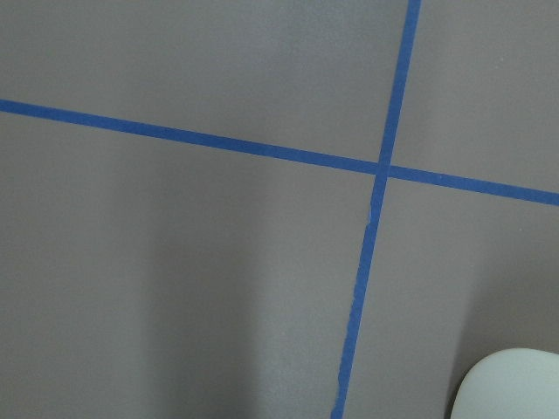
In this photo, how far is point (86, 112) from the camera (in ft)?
1.110

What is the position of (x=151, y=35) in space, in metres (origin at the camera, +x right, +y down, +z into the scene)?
(-0.107, -0.143, 0.333)

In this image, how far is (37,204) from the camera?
0.344 metres

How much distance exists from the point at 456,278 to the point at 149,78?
305mm

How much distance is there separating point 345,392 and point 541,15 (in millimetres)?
351

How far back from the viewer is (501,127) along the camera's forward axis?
1.083ft

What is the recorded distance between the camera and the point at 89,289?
0.346 meters

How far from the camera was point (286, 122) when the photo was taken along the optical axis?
33.4 centimetres

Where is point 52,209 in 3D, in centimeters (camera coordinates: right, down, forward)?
(-19.4, 0.1, 34.3)

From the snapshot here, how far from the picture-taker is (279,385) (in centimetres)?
34.7

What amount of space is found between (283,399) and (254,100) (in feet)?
0.836

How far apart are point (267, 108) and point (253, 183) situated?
0.207 ft

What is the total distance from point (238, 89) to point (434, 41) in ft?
0.540

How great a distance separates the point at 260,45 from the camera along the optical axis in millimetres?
331

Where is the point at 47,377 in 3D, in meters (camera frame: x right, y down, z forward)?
(-0.204, 0.148, 0.351)

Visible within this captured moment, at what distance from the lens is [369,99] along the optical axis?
0.331 meters

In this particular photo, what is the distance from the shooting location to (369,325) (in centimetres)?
34.2

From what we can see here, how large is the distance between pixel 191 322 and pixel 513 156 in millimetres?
302
